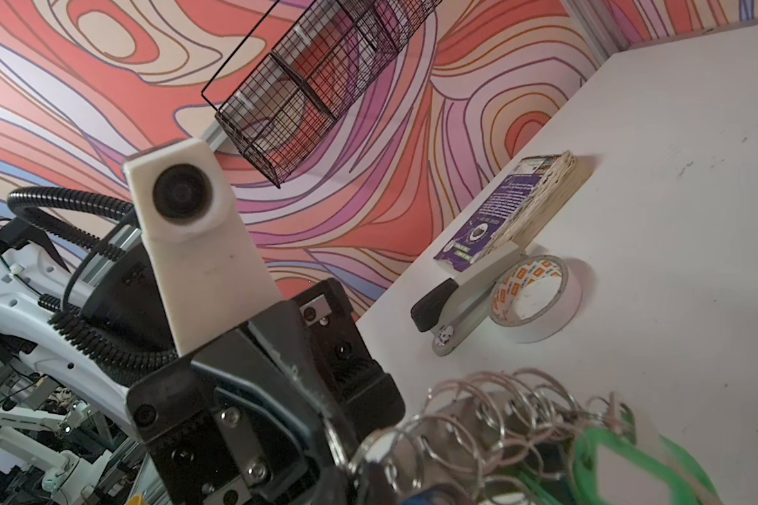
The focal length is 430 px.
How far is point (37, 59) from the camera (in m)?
0.640
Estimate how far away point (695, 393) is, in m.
0.289
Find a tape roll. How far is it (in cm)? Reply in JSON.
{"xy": [534, 300], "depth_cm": 44.5}
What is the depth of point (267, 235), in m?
0.744
